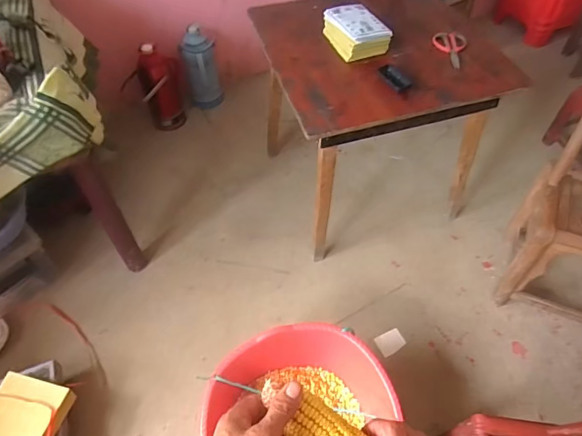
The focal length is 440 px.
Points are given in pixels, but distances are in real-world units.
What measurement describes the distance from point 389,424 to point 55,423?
109.1 cm

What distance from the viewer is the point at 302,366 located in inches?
51.19

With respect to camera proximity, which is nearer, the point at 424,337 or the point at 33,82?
the point at 33,82

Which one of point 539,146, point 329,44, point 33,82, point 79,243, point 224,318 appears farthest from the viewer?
point 539,146

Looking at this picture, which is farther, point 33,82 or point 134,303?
point 134,303

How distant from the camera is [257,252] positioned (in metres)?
1.628

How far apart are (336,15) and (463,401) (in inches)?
50.25

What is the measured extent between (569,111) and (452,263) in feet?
2.615

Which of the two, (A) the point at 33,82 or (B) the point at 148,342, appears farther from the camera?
(B) the point at 148,342

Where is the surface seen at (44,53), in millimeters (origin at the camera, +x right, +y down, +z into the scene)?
(-707, -472, 1294)

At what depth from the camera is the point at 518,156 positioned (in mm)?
1961

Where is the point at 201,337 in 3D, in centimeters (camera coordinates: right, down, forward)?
(-28.9, 38.9, 145.0)

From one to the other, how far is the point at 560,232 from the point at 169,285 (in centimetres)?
123.8

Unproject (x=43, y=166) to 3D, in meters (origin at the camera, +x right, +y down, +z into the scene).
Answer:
(-0.623, -0.132, 1.141)

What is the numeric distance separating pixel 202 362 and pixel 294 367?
0.315 m

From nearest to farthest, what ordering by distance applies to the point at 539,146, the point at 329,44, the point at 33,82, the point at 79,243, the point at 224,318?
the point at 33,82, the point at 329,44, the point at 224,318, the point at 79,243, the point at 539,146

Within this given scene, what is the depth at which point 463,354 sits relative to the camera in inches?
55.62

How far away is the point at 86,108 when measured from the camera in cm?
117.1

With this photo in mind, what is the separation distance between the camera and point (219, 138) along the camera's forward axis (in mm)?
2035

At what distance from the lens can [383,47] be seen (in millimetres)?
1292

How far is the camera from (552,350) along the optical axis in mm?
1369

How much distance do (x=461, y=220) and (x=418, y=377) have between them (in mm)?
628

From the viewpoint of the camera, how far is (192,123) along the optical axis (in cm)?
210.8
